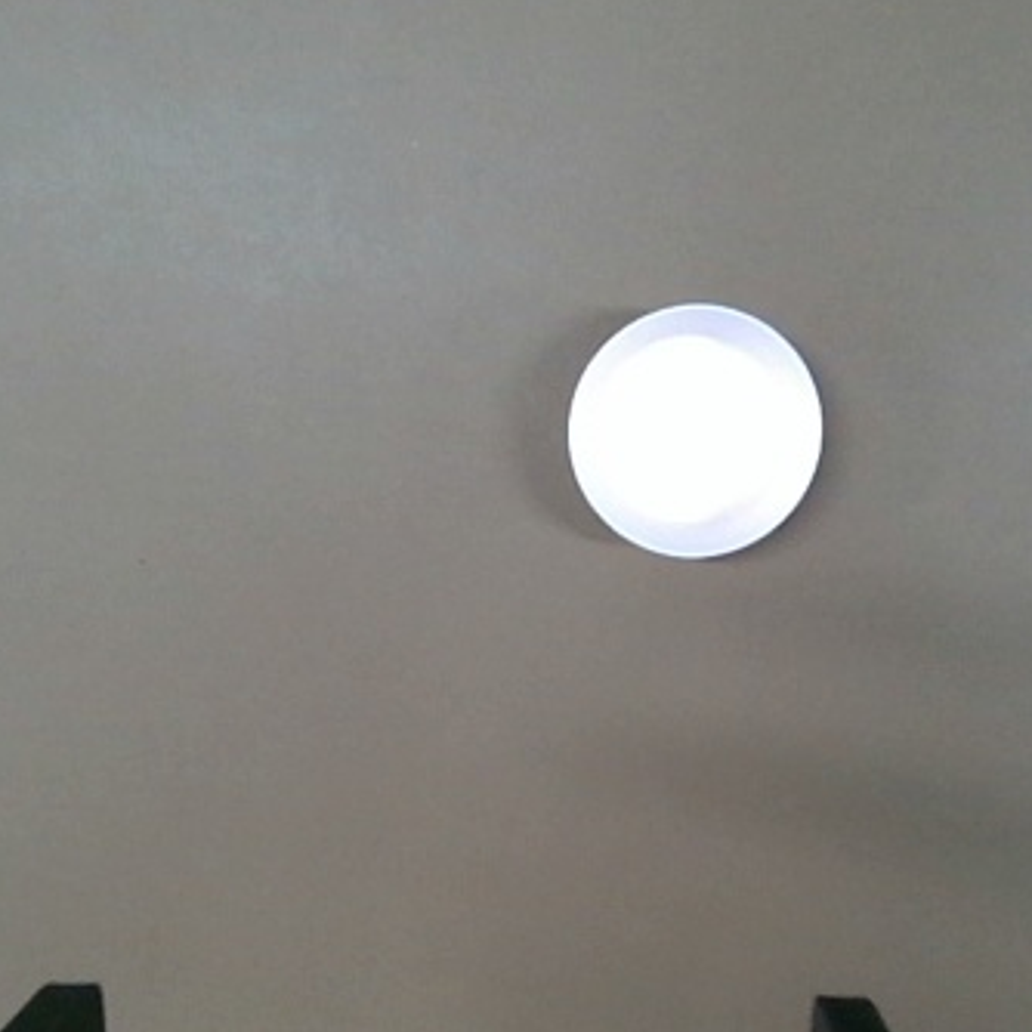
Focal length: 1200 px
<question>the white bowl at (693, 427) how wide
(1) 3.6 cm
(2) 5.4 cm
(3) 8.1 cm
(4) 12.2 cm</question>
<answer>4</answer>
